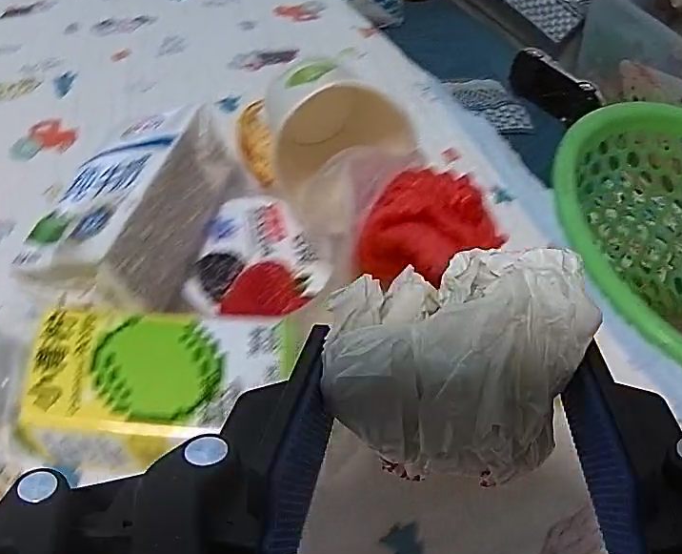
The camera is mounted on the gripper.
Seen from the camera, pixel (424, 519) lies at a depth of 21.5 cm.
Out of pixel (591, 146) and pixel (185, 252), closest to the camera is pixel (185, 252).
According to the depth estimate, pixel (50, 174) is 31.8 cm from the camera.
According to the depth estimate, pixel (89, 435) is 18.3 cm from the camera.
